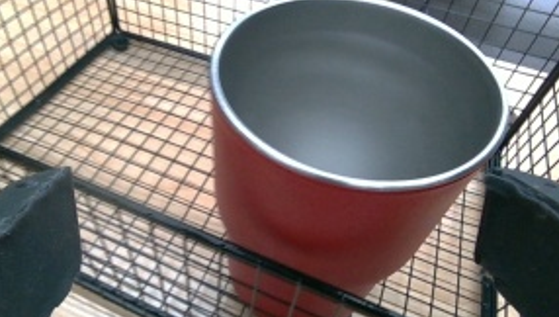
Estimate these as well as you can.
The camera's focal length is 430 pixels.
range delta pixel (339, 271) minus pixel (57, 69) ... -20 cm
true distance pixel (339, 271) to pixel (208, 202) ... 14 cm
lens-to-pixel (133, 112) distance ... 31 cm
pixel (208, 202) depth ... 26 cm
